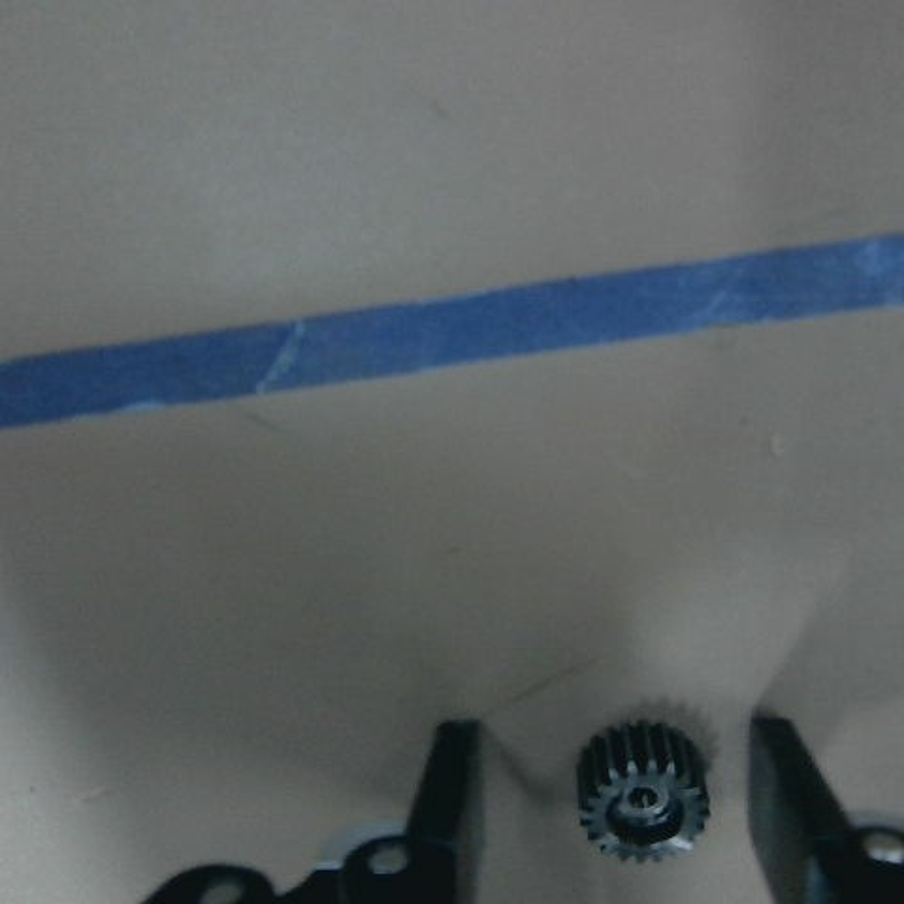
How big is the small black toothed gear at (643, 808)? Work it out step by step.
Physical size ≈ 2.3 cm
Opposite edges: (634, 722), (649, 860)
Size in pixels = √((649 − 634)² + (860 − 722)²) = 139 px
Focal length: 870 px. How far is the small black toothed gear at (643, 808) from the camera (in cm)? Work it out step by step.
Distance from the camera = focal length × physical size ÷ size in pixels = 870 × 2.3 ÷ 139 = 14.4 cm
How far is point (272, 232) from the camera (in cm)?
11.8
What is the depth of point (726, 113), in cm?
11.4
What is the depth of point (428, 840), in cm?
11.6
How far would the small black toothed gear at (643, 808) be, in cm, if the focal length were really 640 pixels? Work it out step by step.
Distance from the camera = focal length × physical size ÷ size in pixels = 640 × 2.3 ÷ 139 = 10.6 cm
